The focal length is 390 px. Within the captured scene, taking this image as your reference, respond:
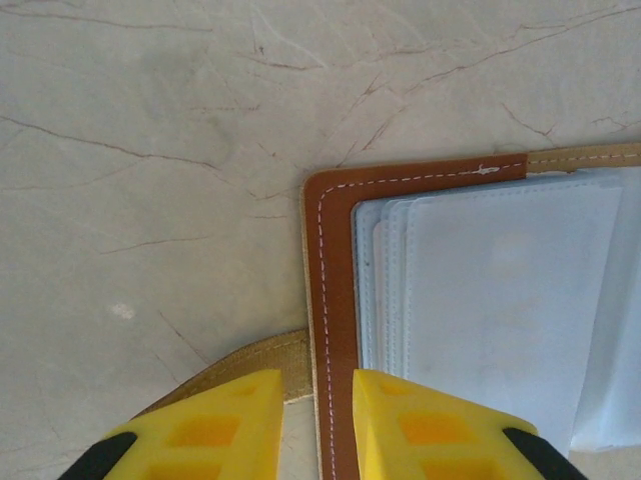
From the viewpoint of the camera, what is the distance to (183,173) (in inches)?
3.37

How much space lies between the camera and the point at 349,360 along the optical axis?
104 millimetres

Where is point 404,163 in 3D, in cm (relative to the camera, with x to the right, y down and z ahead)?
(2.2, -1.9, 9.5)

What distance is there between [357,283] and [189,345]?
4.5 centimetres

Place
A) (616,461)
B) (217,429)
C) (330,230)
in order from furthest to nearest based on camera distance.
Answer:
(616,461), (330,230), (217,429)

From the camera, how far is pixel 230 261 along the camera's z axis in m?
0.094

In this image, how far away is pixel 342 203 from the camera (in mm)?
92

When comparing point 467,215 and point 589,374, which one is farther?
point 589,374

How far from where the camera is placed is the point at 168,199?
0.284 feet

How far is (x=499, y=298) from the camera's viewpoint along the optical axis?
0.092m

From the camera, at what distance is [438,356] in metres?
0.097

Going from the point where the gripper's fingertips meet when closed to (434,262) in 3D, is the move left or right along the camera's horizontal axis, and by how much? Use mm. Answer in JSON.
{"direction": "right", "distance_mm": 26}

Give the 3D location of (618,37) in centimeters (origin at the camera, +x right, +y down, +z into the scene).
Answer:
(7.5, -5.0, 9.6)

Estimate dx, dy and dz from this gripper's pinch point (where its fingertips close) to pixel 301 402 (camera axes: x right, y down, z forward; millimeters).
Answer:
(-4, 11, 19)

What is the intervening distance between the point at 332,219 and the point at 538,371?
6.8 cm

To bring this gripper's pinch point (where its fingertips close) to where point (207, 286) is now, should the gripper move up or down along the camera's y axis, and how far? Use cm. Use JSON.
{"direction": "up", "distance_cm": 2.4}

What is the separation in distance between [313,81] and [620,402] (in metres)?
0.124

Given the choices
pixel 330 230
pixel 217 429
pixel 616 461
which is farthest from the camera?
pixel 616 461

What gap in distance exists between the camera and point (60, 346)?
92 mm

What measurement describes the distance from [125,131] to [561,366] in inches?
4.73

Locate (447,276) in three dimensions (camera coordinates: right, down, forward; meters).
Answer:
(0.030, 0.008, 0.089)

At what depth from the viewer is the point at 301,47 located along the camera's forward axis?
0.270ft

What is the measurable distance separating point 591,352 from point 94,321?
12.7cm

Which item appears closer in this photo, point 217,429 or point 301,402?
point 217,429

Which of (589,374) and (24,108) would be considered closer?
(24,108)

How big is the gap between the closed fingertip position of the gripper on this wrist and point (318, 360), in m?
0.011

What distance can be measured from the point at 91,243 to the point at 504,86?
4.05 inches
